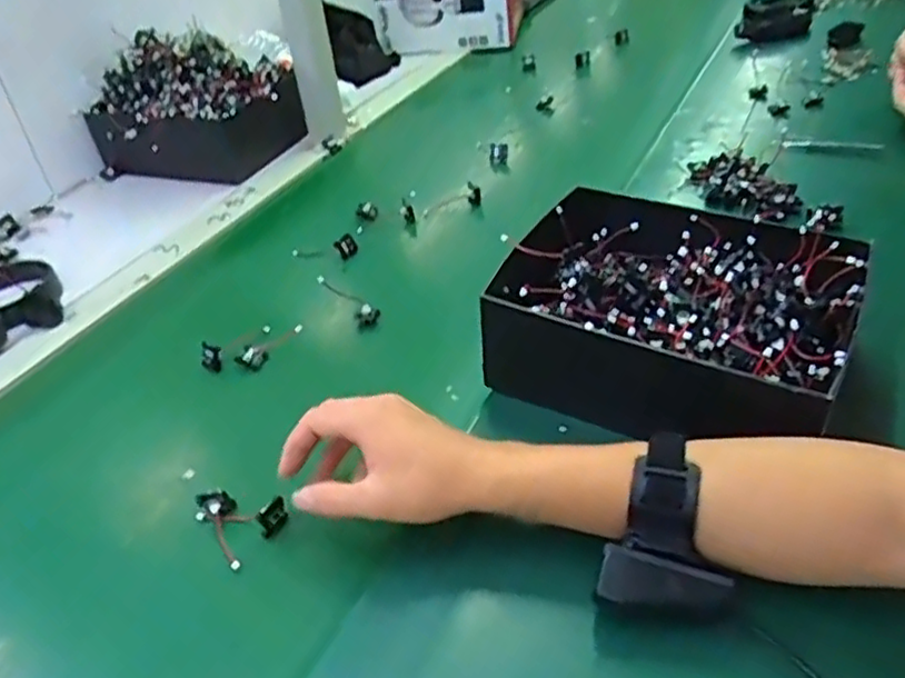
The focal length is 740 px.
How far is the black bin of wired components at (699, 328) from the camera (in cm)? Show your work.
Edge pixels: (485, 289), (849, 358)
Physical span ≈ 27.5 cm
Span in the image = sqrt((849 - 485)^2 + (358 - 289)^2) = 370 px
Depth = focal length * physical span / span in the image = 740 * 27.5 / 370 = 55.0 cm
